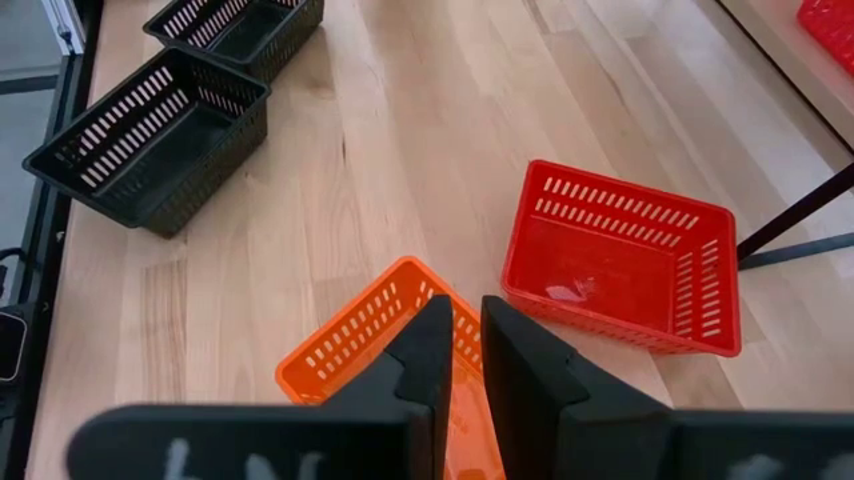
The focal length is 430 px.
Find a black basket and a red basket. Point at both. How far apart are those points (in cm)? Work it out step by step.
Black basket: at (143, 158), depth ≈ 38.4 cm
Red basket: at (621, 266), depth ≈ 34.9 cm
Gap across the image ≈ 42.4 cm
Depth gap = 38.4 - 34.9 = 3.5 cm
Distance = sqrt(gap across the image^2 + depth gap^2) = sqrt(42.4^2 + 3.5^2) = 42.5 cm
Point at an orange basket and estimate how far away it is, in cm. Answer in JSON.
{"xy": [339, 351], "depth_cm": 28.4}
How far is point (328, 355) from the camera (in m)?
0.278
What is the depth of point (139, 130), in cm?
37.7
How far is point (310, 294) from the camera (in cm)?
32.9
